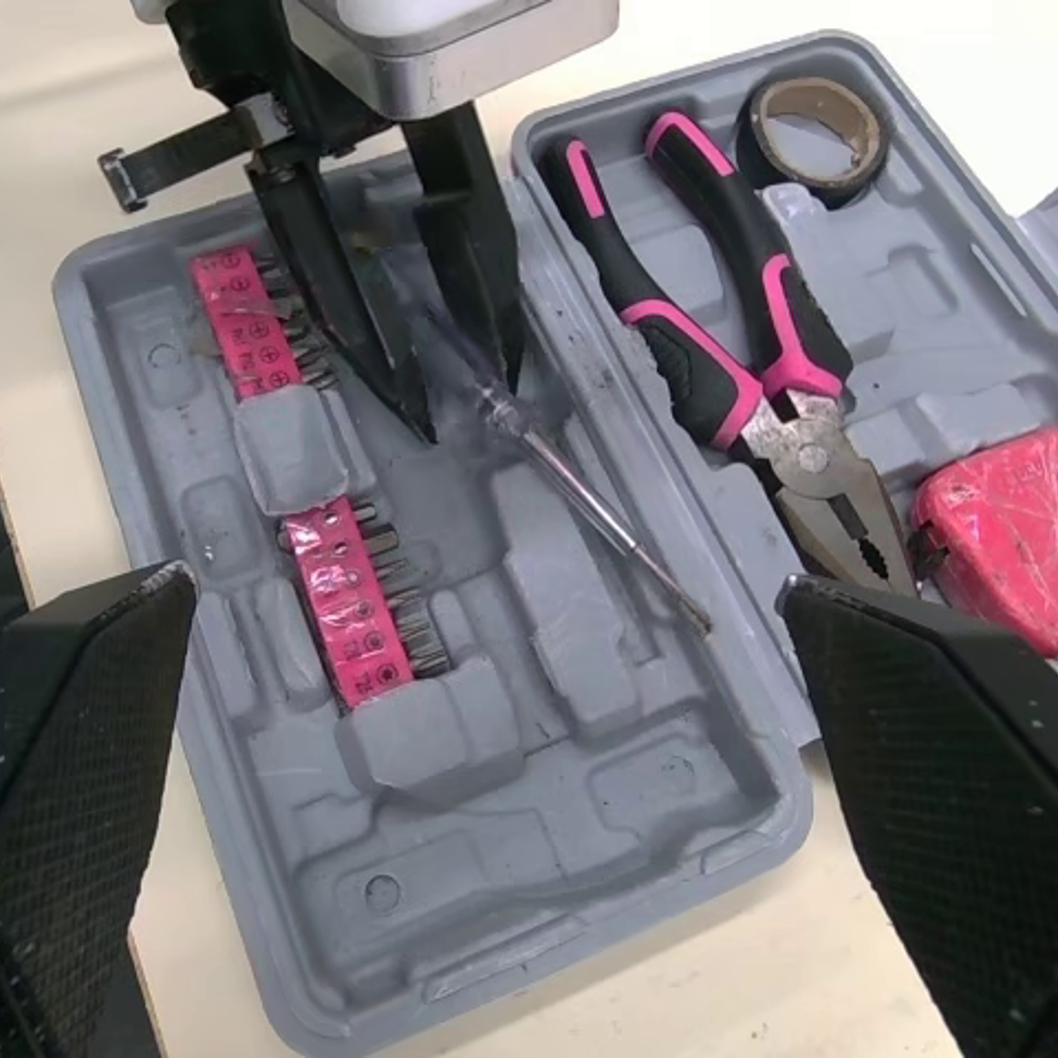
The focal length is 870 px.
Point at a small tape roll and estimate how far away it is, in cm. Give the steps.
Pixel: (832, 104)
Edges: (741, 117), (884, 160)
Apparent size = sqrt((884 - 741)^2 + (160 - 117)^2) = 149 px
Real size ≈ 4.3 cm
Depth = focal length * real size / apparent size = 870 * 4.3 / 149 = 25.1 cm
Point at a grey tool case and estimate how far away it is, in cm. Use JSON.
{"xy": [444, 843], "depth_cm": 18.5}
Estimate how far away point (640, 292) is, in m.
0.222
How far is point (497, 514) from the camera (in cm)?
20.4
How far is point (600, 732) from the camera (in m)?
0.189
